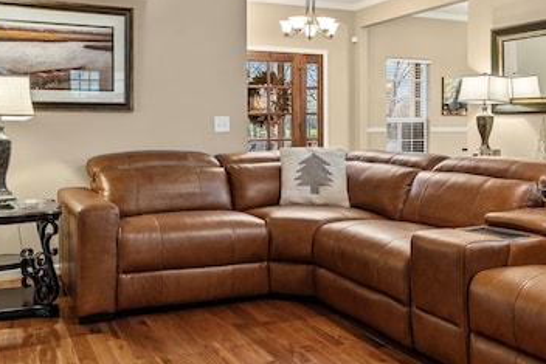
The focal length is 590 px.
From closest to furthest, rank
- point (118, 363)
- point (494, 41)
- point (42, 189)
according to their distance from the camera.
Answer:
point (118, 363), point (42, 189), point (494, 41)

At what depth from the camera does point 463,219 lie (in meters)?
3.32

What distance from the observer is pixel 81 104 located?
4.21 metres

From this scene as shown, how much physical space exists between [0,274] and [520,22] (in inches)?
190

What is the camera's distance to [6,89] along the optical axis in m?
3.40

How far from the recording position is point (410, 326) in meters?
2.79

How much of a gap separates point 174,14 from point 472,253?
9.86 feet

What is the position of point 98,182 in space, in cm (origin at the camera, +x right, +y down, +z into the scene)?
(-113, -1, 387)

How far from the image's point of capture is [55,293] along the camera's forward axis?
339 cm

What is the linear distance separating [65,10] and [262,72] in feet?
12.2

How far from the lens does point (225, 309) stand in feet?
11.7

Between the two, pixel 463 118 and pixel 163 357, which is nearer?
pixel 163 357

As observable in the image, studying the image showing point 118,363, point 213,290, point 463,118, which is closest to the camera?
point 118,363

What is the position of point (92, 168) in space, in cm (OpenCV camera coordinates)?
(-122, -10, 401)

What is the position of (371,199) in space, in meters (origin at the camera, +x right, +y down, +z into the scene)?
(0.67, 0.11, 4.04)

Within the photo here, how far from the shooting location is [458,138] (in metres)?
8.74

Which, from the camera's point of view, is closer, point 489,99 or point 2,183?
point 2,183

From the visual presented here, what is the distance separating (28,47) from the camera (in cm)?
404

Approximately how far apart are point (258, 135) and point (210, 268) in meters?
4.25

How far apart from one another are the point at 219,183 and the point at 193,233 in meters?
0.72

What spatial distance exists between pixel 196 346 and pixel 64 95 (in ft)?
7.09

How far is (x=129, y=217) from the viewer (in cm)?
365

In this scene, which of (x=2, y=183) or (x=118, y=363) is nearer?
(x=118, y=363)
